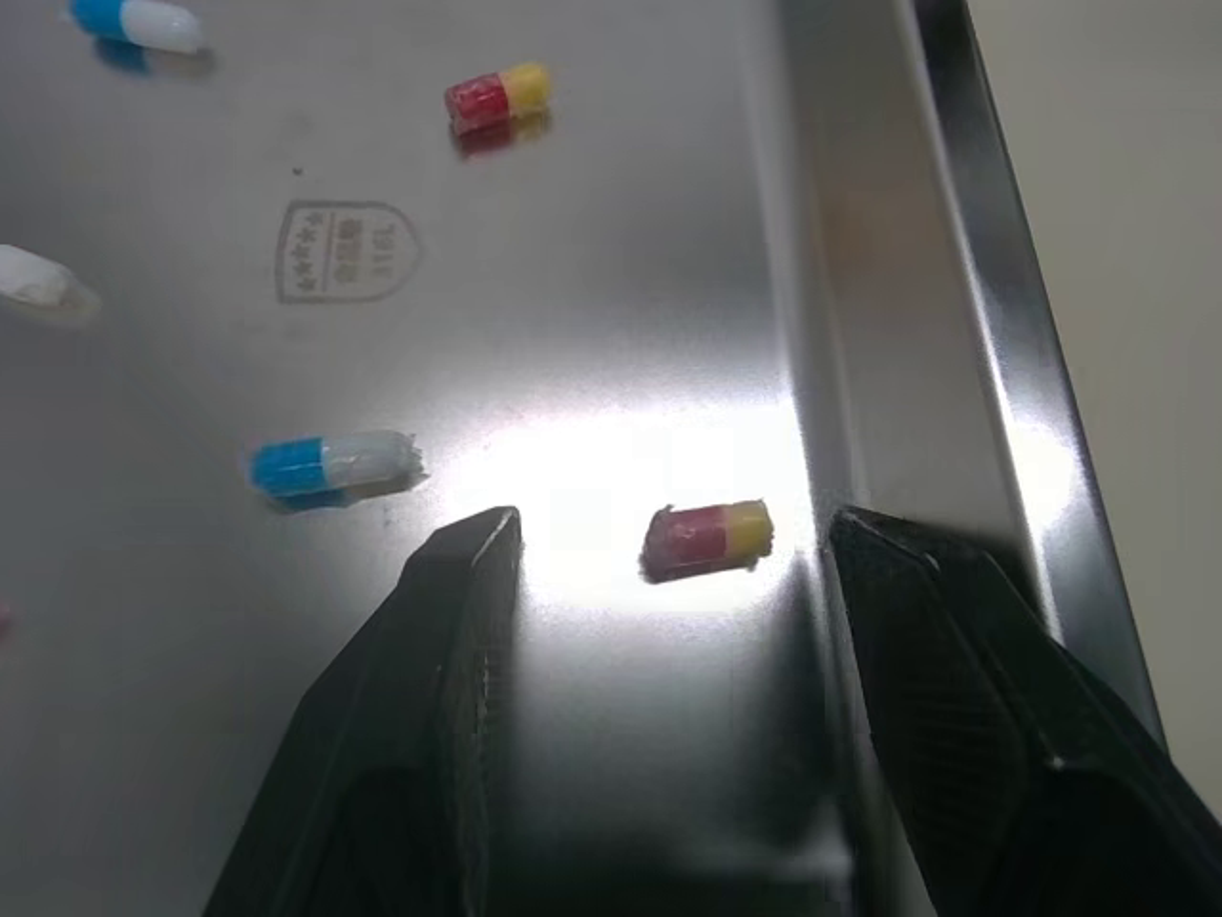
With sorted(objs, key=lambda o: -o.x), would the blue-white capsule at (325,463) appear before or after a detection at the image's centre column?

After.

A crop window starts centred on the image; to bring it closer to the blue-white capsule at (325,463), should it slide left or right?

Left.

